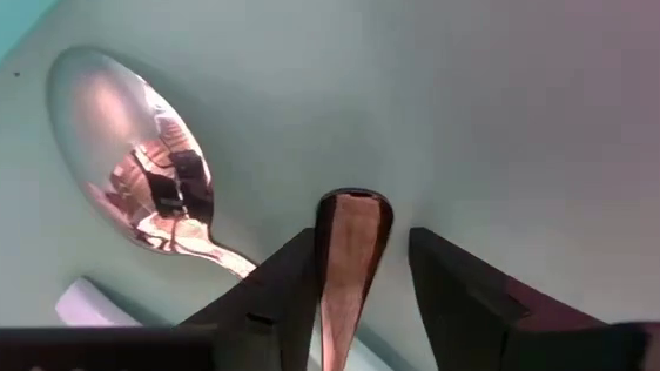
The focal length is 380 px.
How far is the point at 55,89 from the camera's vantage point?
10.8 centimetres

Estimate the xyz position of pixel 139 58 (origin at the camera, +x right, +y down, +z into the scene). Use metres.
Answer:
(-0.052, -0.035, 0.106)

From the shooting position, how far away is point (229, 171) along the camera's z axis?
0.116 m

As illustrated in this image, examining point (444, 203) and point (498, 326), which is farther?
point (444, 203)

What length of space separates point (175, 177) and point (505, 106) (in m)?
0.093

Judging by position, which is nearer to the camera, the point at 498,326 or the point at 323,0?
the point at 498,326

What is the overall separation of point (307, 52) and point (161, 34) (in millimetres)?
39

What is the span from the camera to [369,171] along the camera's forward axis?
0.110 meters

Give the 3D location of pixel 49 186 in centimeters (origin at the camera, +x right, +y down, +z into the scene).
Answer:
(-9.1, 0.0, 12.6)

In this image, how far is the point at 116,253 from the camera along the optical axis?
0.133m

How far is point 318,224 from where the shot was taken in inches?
4.24

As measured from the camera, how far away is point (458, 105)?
3.95 inches

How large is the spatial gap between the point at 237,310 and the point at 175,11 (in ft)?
0.260

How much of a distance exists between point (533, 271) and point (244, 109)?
98 millimetres

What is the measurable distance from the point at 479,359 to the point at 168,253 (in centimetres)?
9.3

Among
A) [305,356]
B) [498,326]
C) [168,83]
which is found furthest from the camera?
[168,83]

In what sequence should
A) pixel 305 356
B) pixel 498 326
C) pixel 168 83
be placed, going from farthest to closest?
pixel 168 83 → pixel 305 356 → pixel 498 326

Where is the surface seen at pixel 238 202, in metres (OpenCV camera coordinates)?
(-0.028, 0.005, 0.119)

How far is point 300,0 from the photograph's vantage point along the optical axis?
0.096 m

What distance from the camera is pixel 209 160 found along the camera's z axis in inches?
4.53

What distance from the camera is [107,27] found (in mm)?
103

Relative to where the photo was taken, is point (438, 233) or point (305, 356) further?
point (438, 233)
